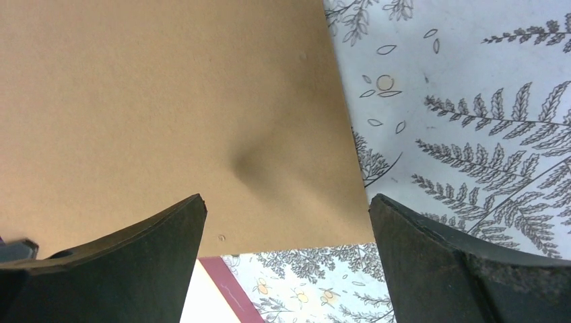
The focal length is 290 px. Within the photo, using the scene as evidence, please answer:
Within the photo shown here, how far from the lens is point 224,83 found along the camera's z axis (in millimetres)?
156

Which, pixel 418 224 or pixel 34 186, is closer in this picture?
pixel 418 224

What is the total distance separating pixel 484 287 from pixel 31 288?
0.088 meters

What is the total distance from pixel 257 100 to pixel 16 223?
24.0 cm

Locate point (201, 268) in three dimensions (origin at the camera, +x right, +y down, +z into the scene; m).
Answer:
(-0.096, 0.115, 0.321)

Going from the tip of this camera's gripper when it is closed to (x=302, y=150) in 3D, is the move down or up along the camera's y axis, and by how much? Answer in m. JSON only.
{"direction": "up", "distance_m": 0.026}

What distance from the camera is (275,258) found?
0.772ft

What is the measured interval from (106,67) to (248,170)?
0.342ft

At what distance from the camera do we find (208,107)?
0.164 meters

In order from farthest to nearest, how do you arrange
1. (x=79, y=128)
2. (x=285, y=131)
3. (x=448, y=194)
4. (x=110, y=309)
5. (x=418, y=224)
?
(x=79, y=128) > (x=285, y=131) > (x=448, y=194) > (x=418, y=224) > (x=110, y=309)

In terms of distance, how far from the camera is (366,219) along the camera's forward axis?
165 millimetres

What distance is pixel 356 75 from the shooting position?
137 millimetres

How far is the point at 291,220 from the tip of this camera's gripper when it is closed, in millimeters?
36

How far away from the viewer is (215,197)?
18.8 cm

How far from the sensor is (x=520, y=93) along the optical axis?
104 mm

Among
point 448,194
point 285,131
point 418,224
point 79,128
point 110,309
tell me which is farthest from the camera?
point 79,128

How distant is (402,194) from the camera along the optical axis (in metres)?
0.147

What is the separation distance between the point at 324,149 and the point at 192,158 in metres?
0.083

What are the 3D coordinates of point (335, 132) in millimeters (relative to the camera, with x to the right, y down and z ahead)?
(24, -16, 150)

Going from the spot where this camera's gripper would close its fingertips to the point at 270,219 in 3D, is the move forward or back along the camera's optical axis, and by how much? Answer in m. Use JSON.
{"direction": "forward", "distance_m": 0.036}

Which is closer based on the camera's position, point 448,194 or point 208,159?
point 448,194

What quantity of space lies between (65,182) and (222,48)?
0.530ft

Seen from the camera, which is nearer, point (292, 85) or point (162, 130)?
point (292, 85)

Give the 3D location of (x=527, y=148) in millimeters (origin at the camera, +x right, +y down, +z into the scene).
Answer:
(91, -6, 109)

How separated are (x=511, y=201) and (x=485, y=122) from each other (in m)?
0.036

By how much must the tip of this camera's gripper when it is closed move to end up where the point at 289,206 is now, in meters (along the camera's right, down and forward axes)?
(0.001, 0.007, 0.028)

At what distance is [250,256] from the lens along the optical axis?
0.840ft
